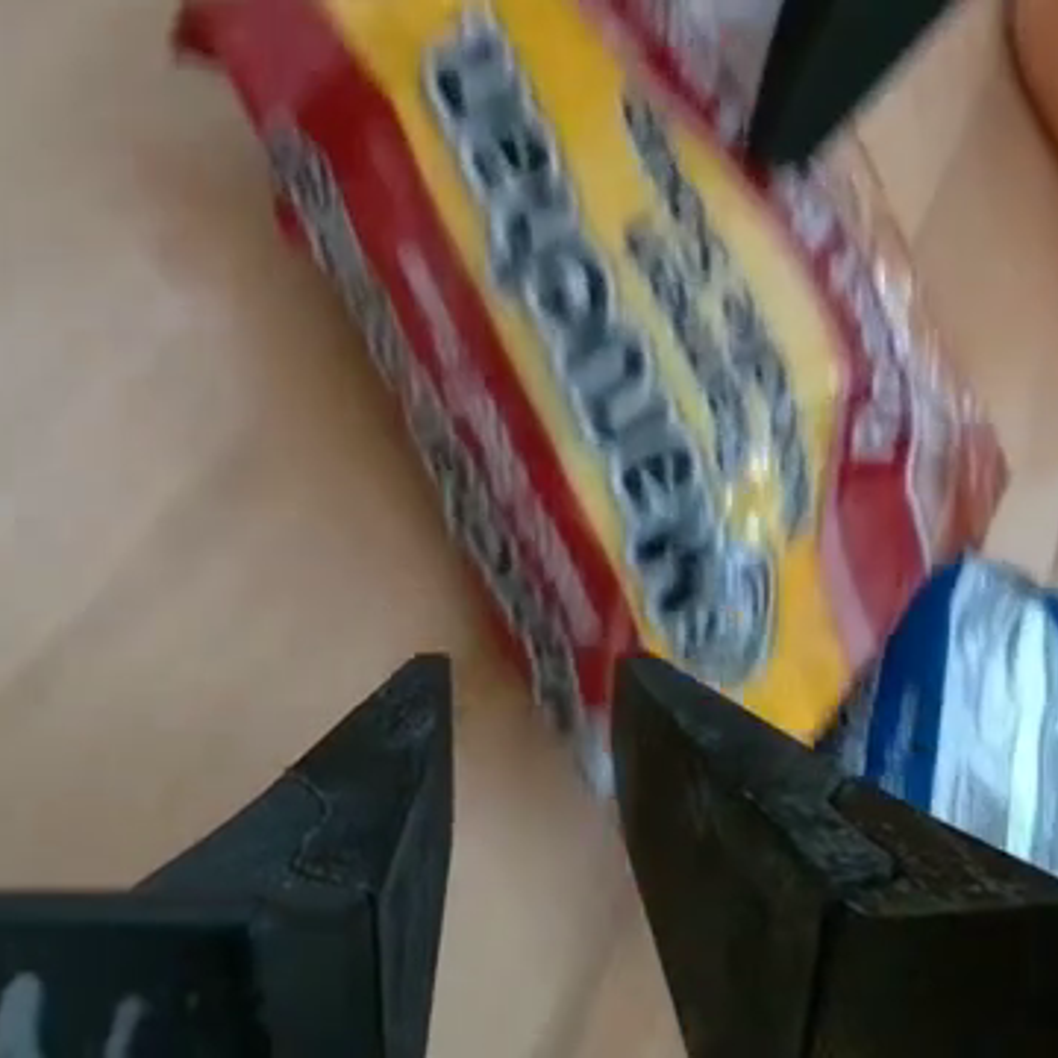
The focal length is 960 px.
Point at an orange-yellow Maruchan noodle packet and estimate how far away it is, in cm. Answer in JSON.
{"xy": [677, 454], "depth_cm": 12.9}
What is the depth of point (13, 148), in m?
0.123
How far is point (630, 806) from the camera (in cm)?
9.4
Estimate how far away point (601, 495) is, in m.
0.126
